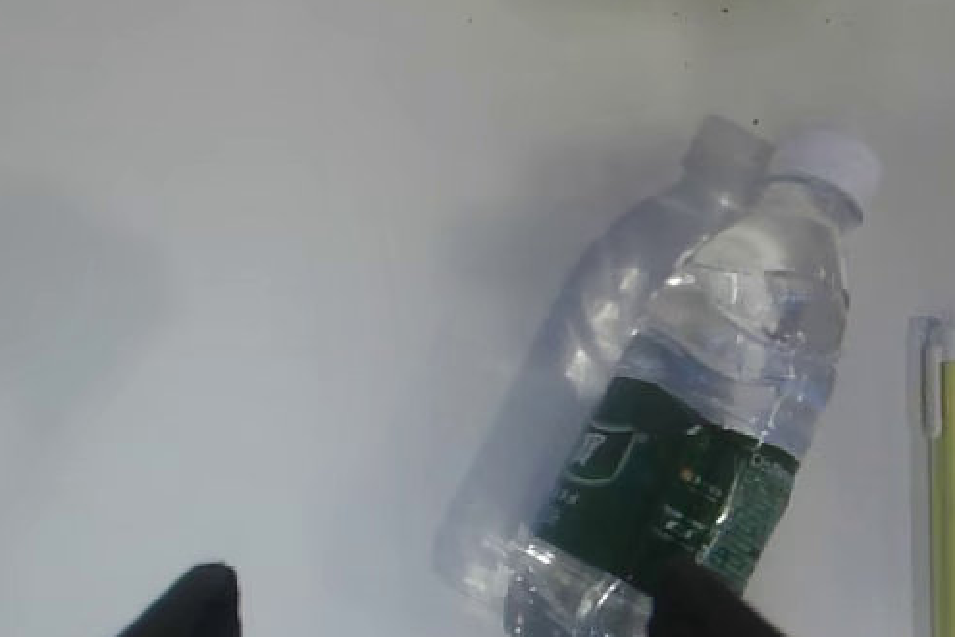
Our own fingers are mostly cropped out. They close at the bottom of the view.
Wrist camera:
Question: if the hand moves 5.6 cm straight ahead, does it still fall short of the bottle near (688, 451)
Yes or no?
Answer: Yes.

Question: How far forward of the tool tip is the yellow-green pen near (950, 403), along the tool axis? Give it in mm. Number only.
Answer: 189

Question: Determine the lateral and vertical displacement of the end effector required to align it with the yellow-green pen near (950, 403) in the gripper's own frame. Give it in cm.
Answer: 16.8 right and 4.6 down

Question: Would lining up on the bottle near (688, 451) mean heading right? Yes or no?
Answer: Yes.

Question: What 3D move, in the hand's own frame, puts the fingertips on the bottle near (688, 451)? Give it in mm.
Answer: 68 right, 37 down and 132 forward

